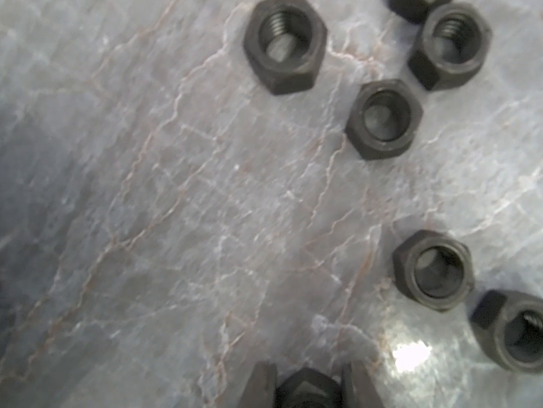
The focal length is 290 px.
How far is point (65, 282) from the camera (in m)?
0.102
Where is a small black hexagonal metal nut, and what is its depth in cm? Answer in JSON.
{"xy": [431, 261], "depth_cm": 9.6}
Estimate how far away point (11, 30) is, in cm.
10.3
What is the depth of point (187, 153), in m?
0.101
